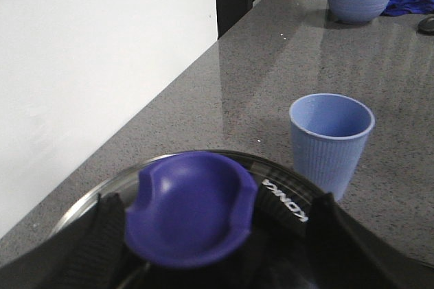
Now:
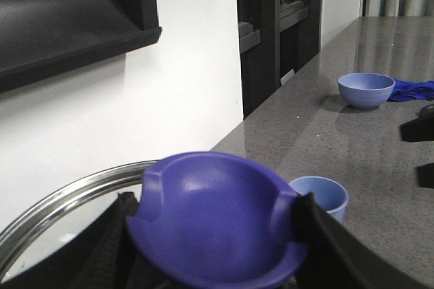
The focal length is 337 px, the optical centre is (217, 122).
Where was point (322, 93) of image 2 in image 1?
[306, 8]
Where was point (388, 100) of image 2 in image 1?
[382, 14]
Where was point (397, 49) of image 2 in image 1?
out of view
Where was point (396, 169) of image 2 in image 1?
[401, 88]
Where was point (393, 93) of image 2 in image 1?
[387, 5]
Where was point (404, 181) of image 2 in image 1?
[412, 100]
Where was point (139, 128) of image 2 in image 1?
[83, 37]
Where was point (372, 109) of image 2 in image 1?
[364, 24]
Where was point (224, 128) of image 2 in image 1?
[196, 48]
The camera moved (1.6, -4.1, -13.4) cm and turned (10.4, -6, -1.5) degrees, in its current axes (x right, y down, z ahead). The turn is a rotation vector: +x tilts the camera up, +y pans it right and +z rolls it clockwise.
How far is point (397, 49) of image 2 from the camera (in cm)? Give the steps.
Same point in image 1: out of view, so can't triangulate
Depth by eye ~ 151.3 cm
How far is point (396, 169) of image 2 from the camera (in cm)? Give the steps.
Same point in image 1: (401, 88)
Lens distortion: small
Without the rotation = (401, 88) rotated by (-10.4, 6, 1.5) degrees = (450, 155)
Shift in x = 450 - 396 = 54 px
Pixels from centre = 450 - 217 = 233 px
Depth = (focal length * move right - pixels from centre * move ahead) / shift = (337 * 1.6 - 233 * (-13.4)) / 54 = (539.2 - (-3122.2)) / 54 = 3661.4 / 54 = 67.8 cm
